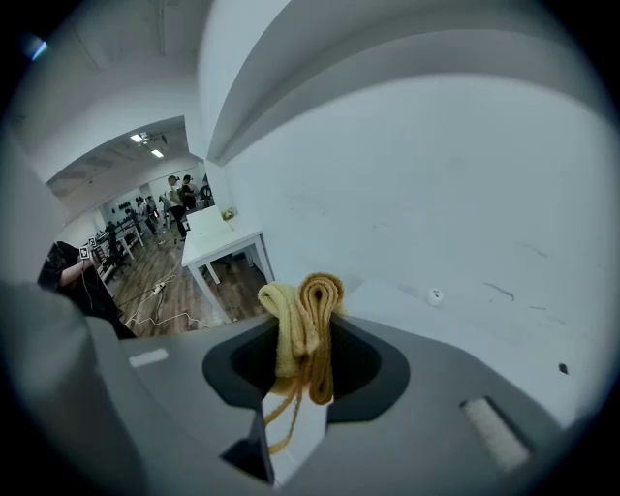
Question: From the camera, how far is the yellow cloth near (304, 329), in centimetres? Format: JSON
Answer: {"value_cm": 8.5}

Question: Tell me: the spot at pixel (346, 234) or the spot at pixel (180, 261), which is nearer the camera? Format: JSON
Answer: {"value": "spot at pixel (346, 234)"}

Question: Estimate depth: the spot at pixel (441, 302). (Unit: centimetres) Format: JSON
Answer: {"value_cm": 20.3}

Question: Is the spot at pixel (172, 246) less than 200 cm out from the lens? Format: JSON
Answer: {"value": false}

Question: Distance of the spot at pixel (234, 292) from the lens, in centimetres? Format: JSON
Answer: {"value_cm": 162.1}

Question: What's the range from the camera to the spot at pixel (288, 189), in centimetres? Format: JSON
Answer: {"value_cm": 59.0}

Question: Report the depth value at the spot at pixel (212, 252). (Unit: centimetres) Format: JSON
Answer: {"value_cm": 91.3}

